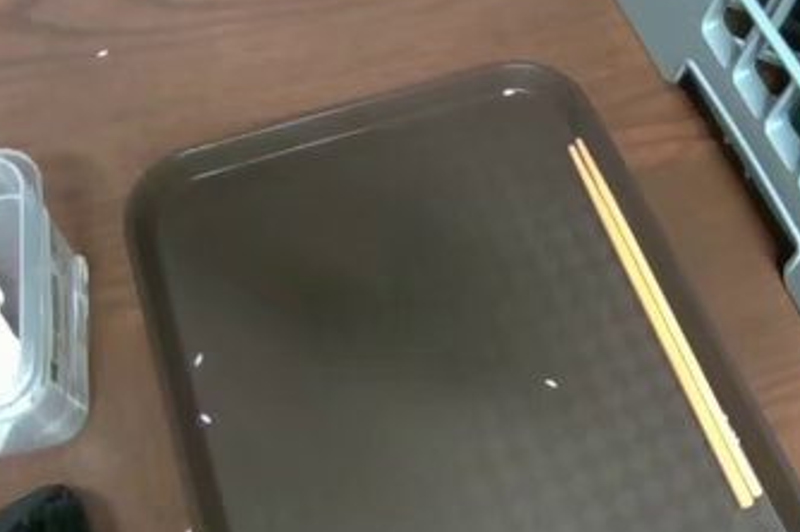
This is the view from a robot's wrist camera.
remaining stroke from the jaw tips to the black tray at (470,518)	230 mm
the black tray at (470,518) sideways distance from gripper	6 mm to the right
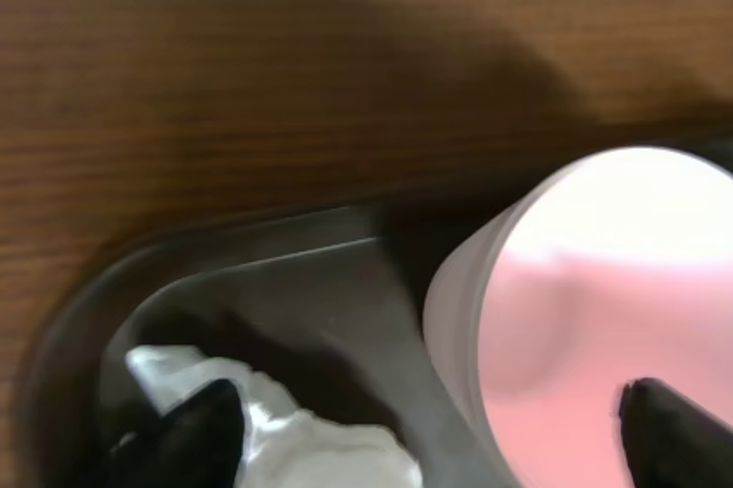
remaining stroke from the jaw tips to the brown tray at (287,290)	74 mm
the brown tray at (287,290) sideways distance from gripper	45 mm to the left
